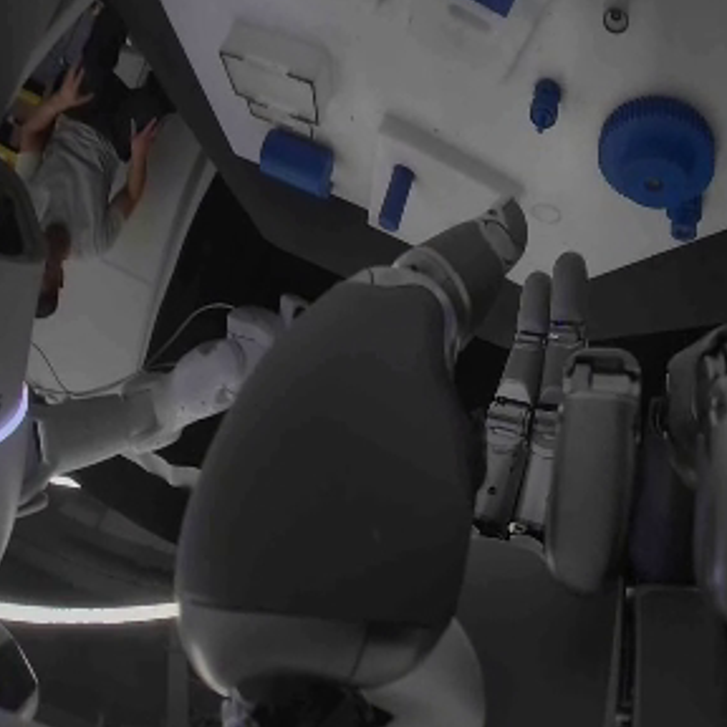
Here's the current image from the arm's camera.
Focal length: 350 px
Input: Identify whichever of pixel (465, 102) and pixel (443, 205) lies farther from the camera.
Output: Pixel (443, 205)
Input: Which lies at a shorter distance from the camera: pixel (685, 8) or pixel (304, 109)?
Output: Pixel (685, 8)
Input: Please report the distance between the lens and pixel (273, 82).
Output: Approx. 0.191 metres
Input: Work out which of pixel (619, 251) and pixel (236, 130) is closer to the camera.
Output: Pixel (619, 251)
Input: Quick check: how far is pixel (619, 251) from pixel (304, 109)?
Output: Approx. 0.250 metres
Input: How far is it from pixel (443, 205) over to pixel (236, 130)?
Output: Approx. 0.218 metres
Input: Calculate the distance from pixel (685, 8) to pixel (273, 82).
Output: Approx. 0.219 metres
